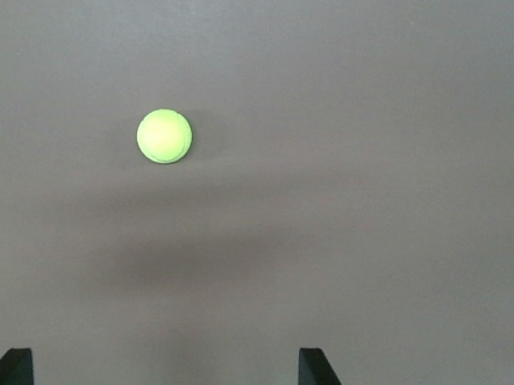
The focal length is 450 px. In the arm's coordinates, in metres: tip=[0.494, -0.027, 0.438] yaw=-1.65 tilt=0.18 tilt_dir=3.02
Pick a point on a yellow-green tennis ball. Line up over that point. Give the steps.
Yellow-green tennis ball: pixel (164, 133)
Going straight down, the gripper lands at: (189, 144)
Offset right in the picture ~ -0.028 m
Offset up in the picture ~ 0.024 m
Picture right, in the arm's axes = (cos(yaw), sin(yaw)) = (cos(-1.65), sin(-1.65)) = (-0.079, -0.997)
Picture up, in the arm's axes = (-sin(yaw), cos(yaw)) = (0.997, -0.079)
Move = offset right * picture right + offset up * picture up = -0.028 * (-0.079, -0.997) + 0.024 * (0.997, -0.079) = (0.026, 0.026) m
Goal = tip + move = (0.494, -0.027) + (0.026, 0.026) = (0.520, -0.001) m
Length of the move = sqrt(0.026**2 + 0.026**2) = 0.037 m
Lined up to begin with (within 0.02 m)? 0.037 >= 0.02, so no
